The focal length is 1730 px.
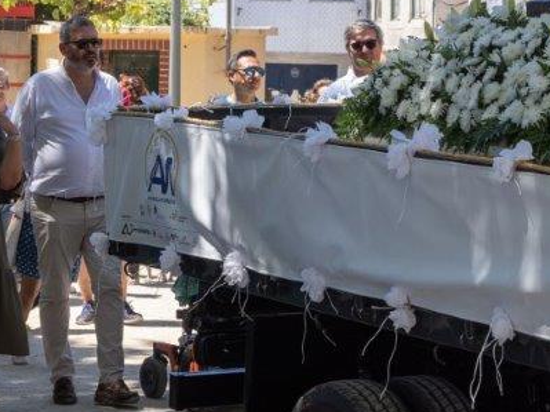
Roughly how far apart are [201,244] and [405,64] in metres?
1.24

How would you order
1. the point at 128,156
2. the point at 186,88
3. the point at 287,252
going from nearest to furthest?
the point at 287,252 → the point at 128,156 → the point at 186,88

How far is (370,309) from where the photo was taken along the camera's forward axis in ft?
19.7

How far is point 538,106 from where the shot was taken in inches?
223

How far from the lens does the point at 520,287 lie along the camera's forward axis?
17.1 ft

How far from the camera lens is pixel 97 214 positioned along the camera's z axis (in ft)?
34.3

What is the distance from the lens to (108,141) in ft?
27.3

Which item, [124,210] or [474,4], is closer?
[474,4]

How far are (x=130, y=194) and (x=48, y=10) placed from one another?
31333 millimetres

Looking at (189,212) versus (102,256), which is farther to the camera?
(102,256)

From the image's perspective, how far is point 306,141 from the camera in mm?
6310

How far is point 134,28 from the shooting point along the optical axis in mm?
41273

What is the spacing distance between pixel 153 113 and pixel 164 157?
0.52 metres

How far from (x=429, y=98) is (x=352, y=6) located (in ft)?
194

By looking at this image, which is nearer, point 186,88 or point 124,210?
point 124,210

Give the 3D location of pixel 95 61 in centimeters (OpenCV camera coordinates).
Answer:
(-109, -88, 1051)

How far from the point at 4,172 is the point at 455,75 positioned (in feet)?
13.1

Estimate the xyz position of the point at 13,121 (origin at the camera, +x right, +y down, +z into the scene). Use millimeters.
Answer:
(-1584, -508, 10426)

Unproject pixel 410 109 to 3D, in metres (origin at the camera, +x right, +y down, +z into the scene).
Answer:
(0.50, -0.36, 6.39)

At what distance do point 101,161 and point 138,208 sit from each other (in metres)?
2.48

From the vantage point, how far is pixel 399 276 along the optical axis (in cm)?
583

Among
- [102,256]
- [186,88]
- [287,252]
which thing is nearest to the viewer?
[287,252]

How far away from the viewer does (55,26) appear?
34.4m
